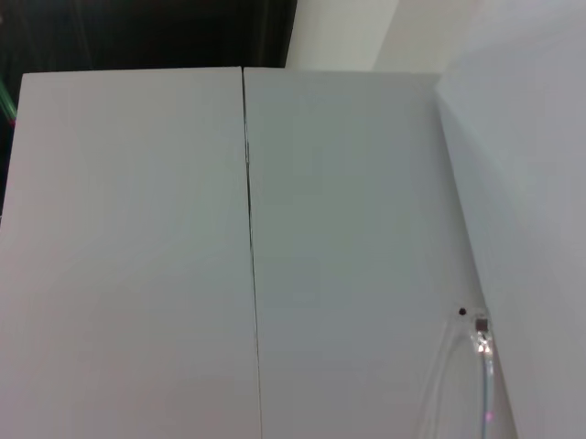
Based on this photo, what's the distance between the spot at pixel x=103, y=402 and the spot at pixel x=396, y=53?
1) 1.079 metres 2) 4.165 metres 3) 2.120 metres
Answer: 1)
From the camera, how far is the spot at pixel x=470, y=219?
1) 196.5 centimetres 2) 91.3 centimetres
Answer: 2)
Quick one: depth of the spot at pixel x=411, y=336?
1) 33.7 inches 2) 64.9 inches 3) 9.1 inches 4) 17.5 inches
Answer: 1)
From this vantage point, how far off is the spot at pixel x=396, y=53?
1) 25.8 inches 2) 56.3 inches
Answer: 2)
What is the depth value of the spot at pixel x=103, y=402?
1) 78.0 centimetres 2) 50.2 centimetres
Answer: 1)
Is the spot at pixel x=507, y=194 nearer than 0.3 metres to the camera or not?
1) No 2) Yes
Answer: 1)
